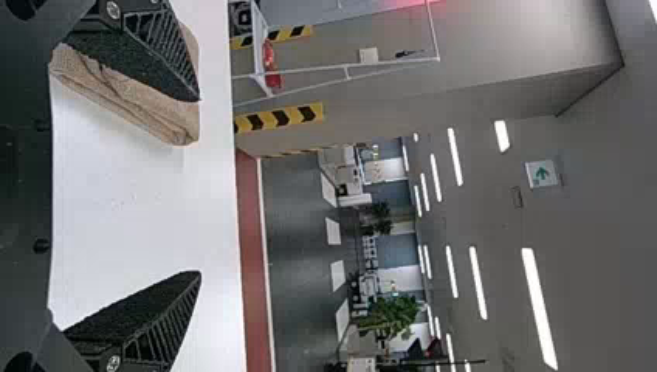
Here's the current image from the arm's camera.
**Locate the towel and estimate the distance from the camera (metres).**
(127, 93), 0.35m

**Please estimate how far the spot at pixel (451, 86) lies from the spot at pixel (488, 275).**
Approximately 4.25m.

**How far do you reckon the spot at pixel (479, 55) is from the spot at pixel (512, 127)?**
About 1.91m, straight-line.

